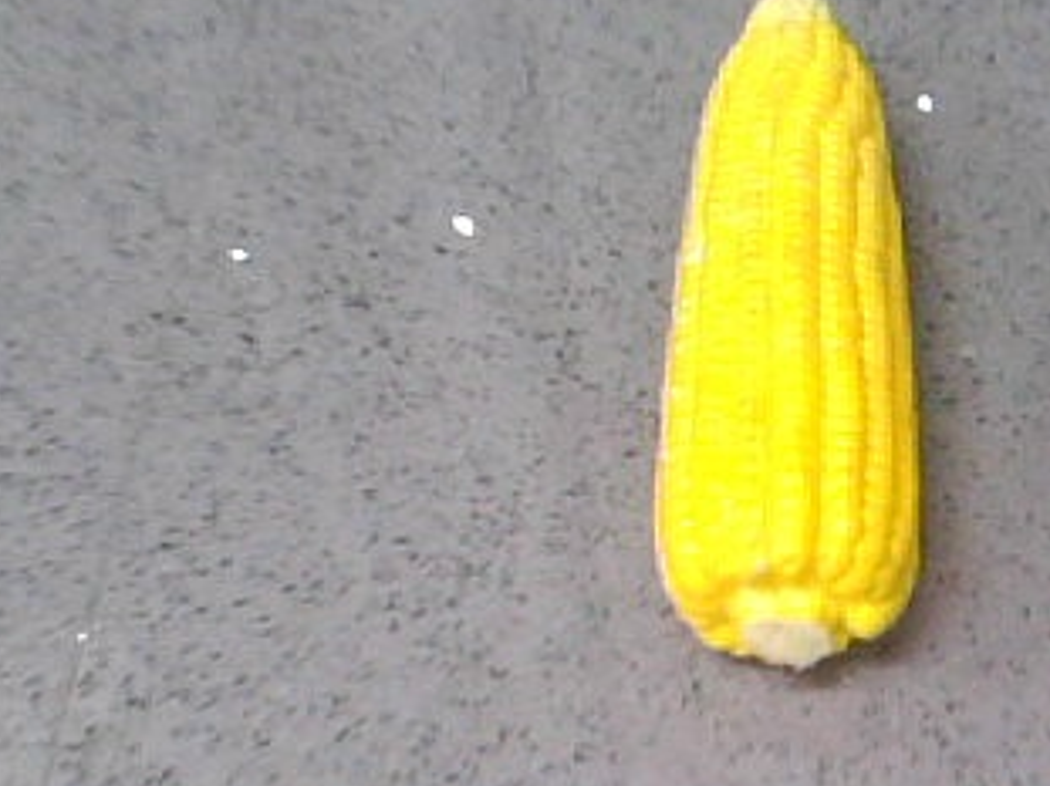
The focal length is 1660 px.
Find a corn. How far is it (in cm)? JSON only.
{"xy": [784, 473], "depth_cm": 30.5}
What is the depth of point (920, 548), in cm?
34.8
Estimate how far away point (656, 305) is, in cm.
38.4
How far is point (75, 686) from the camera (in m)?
0.331
